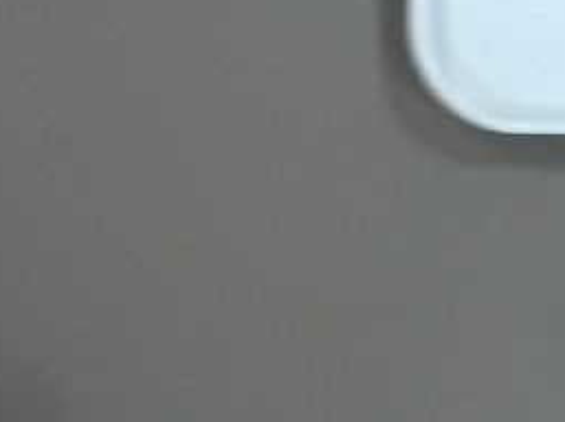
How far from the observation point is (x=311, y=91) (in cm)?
31.2

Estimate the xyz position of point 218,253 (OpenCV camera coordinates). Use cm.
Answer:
(-1.9, 1.3, 30.2)

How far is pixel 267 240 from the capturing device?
305mm

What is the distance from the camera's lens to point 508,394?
1.024 ft

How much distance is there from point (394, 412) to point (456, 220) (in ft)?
0.20

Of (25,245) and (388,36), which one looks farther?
(388,36)

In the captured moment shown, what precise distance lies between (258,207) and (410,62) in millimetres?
66

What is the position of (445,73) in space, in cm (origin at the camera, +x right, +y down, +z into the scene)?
(5.0, -4.2, 31.5)

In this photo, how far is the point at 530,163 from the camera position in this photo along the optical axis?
322 millimetres

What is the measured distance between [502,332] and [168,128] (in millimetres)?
120

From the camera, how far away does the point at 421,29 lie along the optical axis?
313 millimetres

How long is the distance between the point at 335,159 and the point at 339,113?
1.4cm

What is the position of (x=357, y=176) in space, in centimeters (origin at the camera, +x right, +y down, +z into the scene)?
(2.3, -1.0, 31.2)

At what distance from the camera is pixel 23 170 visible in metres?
0.29

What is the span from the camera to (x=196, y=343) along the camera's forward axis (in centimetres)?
29.8

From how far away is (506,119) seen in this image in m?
0.31

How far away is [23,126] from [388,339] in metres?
0.12

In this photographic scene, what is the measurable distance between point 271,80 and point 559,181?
0.10 meters

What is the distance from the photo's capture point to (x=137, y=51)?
30.5cm
